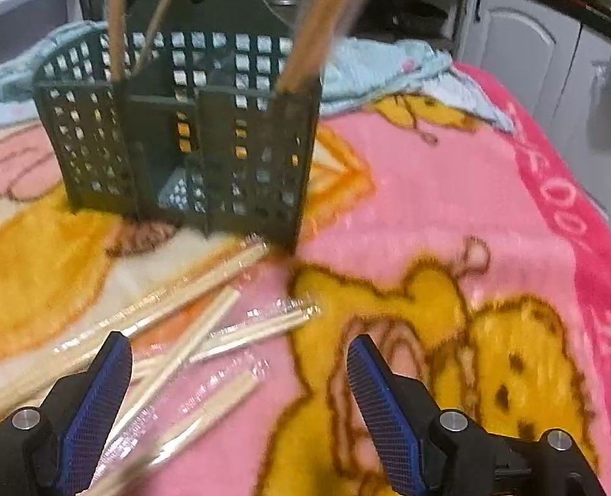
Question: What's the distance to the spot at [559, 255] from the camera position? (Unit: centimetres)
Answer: approximately 26.9 cm

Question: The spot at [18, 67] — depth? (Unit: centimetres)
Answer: approximately 41.4 cm

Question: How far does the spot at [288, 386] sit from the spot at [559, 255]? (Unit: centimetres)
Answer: approximately 23.4 cm

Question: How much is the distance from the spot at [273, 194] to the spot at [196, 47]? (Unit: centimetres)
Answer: approximately 11.5 cm

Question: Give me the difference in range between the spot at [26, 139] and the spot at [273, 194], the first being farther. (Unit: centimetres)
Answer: approximately 9.2 cm

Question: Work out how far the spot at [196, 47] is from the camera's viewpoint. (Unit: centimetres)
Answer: approximately 23.2 cm

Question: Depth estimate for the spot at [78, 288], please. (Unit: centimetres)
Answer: approximately 21.3 cm

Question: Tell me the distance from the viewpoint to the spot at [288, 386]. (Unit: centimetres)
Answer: approximately 19.2 cm

